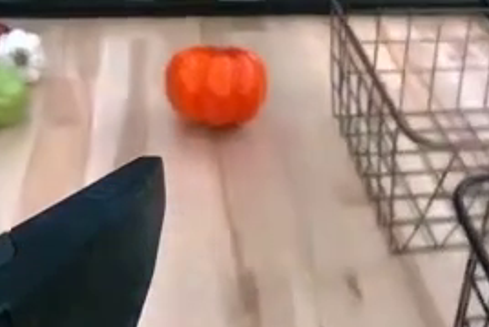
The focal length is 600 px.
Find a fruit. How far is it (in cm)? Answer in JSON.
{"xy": [216, 75], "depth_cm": 46.0}
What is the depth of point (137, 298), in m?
0.092
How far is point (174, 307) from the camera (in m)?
0.350
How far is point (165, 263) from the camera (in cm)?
37.6
